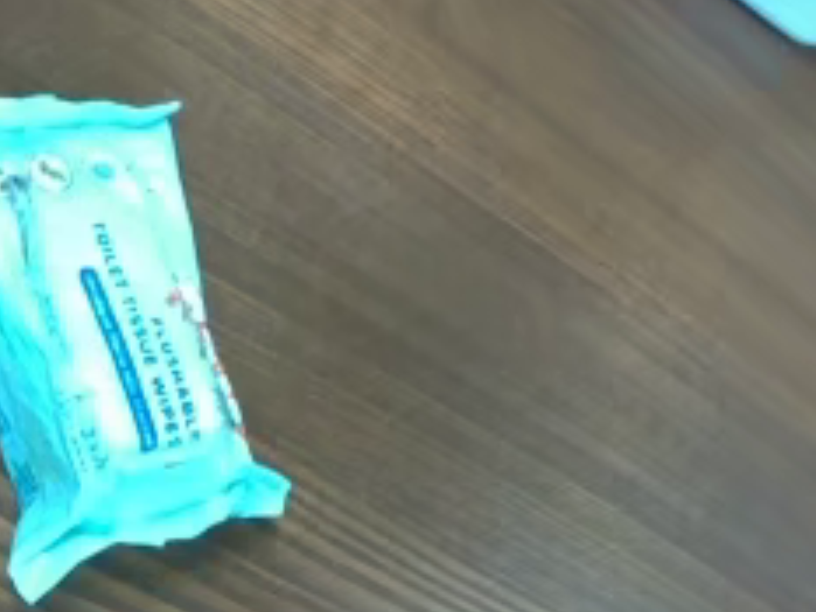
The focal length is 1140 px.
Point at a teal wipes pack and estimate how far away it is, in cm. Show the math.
Position in the image: (40, 183)
Edge pixels: (17, 100), (158, 543)
Apparent size = sqrt((158 - 17)^2 + (543 - 100)^2) = 465 px
Physical size ≈ 11.9 cm
Distance = focal length * physical size / apparent size = 1140 * 11.9 / 465 = 29.2 cm
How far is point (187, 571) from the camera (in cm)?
31.0
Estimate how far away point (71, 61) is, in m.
0.33
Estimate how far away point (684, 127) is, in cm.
48.4
